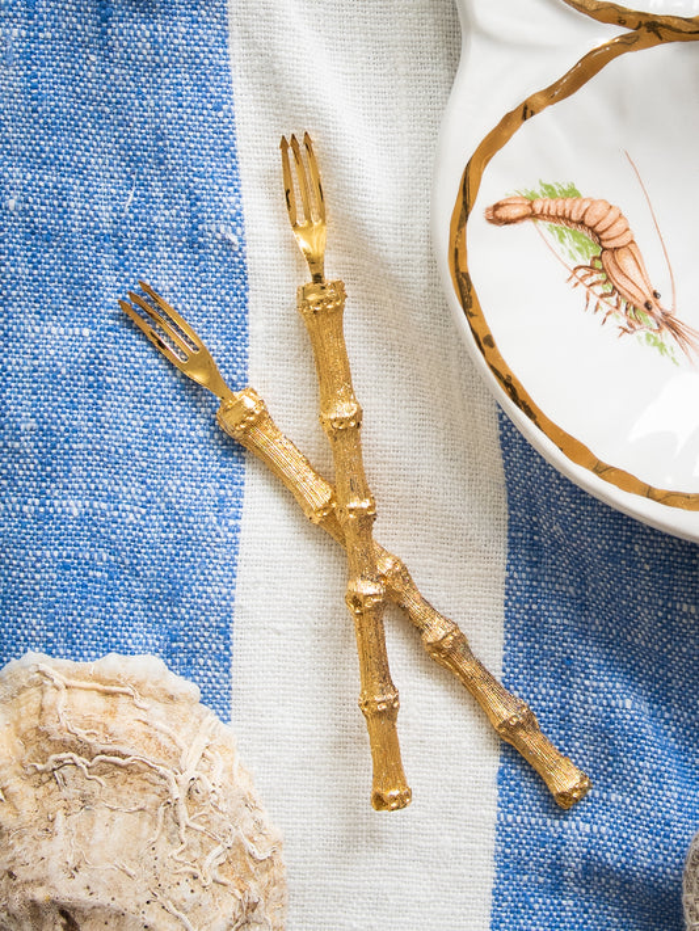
Q1. i need the depth for the fork tine @ (x=287, y=182)
Options: 4 centimeters | 8 centimeters | 16 centimeters | 33 centimeters
A1. 33 centimeters

Q2. Work out how far the three-tined fork @ (x=324, y=513) is from the camera's viewpoint.
Options: 65 centimeters | 33 centimeters
A2. 33 centimeters

Q3. what is distance of pixel (x=505, y=508) to the camera
Options: 53 centimeters | 34 centimeters | 22 centimeters | 82 centimeters
A3. 34 centimeters

Q4. How far away does pixel (x=693, y=417) sit from the point where this was shot?
Options: 52 centimeters | 83 centimeters | 33 centimeters
A4. 33 centimeters

Q5. Compute the depth of the gold oyster fork @ (x=349, y=475) in camera coordinates.
Options: 33 centimeters | 23 centimeters
A5. 33 centimeters

Q6. How far does the camera sit from pixel (x=682, y=772)?
Options: 34 centimeters | 49 centimeters
A6. 34 centimeters

Q7. What distance separates pixel (x=228, y=366) from the camera?
Options: 6 centimeters | 19 centimeters | 10 centimeters | 34 centimeters
A7. 34 centimeters

